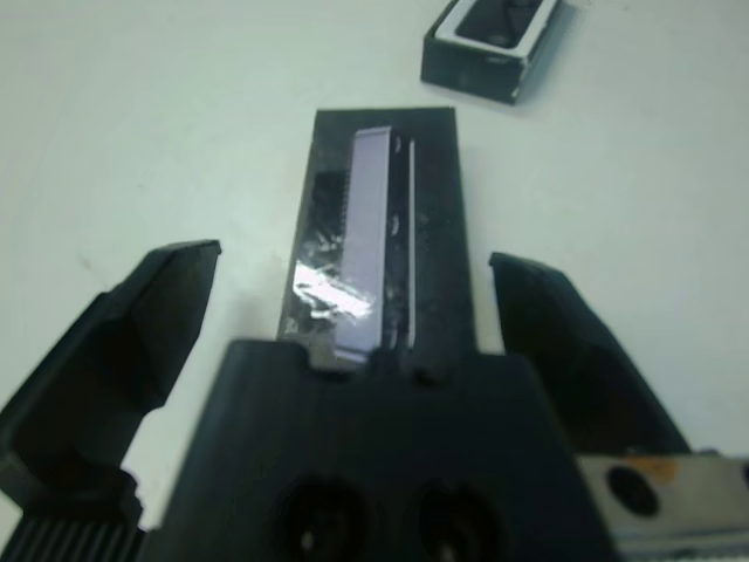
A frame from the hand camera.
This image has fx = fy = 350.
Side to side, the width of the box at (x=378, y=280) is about 5 centimetres.
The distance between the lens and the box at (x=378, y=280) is 10 centimetres.
